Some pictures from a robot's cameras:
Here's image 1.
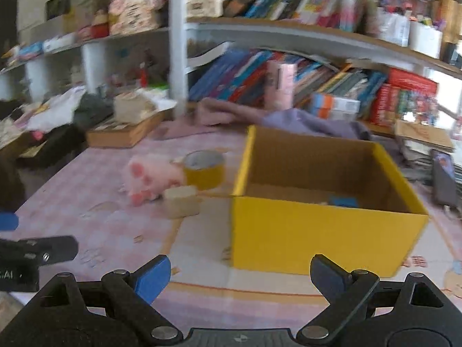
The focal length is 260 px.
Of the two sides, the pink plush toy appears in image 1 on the left.
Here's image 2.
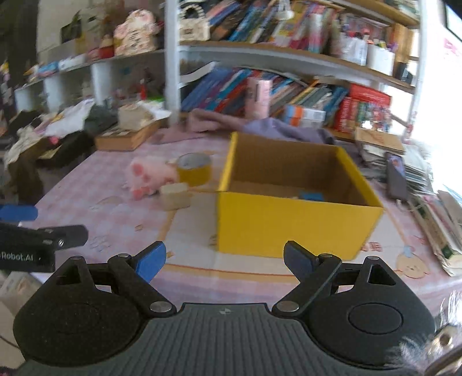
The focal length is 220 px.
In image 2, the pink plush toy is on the left.
